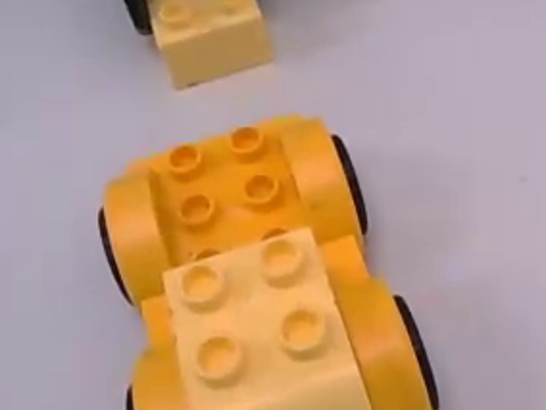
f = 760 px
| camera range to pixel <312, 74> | 9.1 inches |
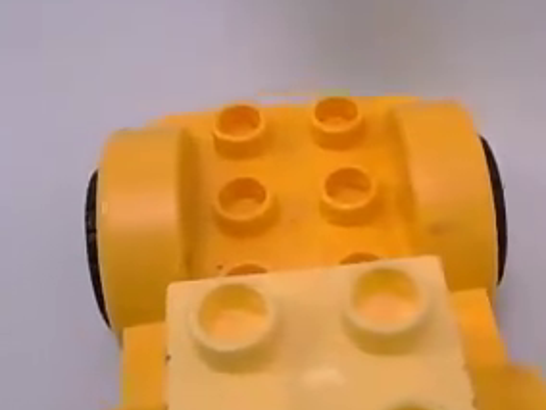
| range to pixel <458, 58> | 6.5 inches |
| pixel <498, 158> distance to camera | 5.8 inches |
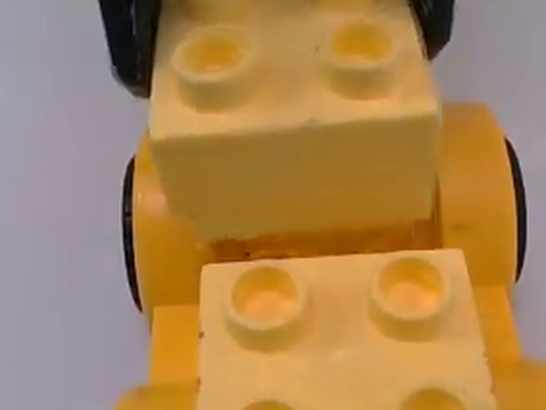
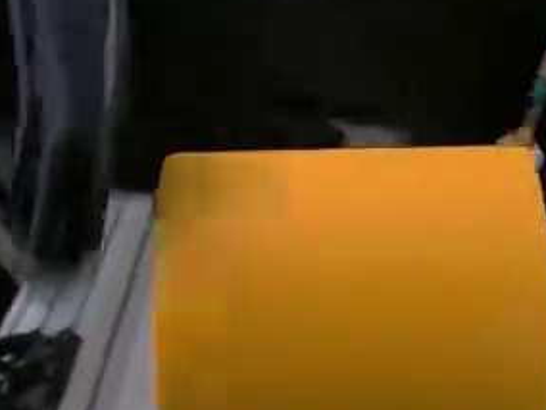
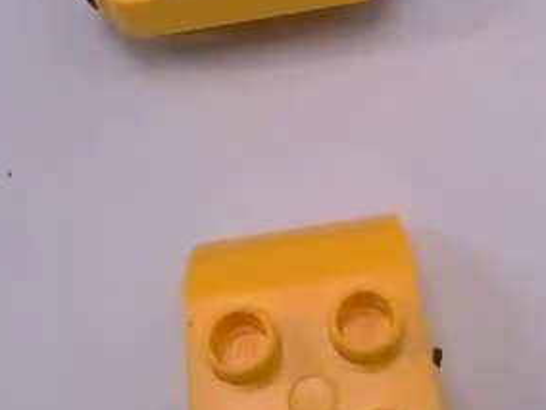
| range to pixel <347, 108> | 5.4 inches |
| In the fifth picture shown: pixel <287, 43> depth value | 5.8 inches |
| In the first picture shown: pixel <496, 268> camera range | 7.2 inches |
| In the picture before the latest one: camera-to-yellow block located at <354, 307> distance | 2.5 inches |
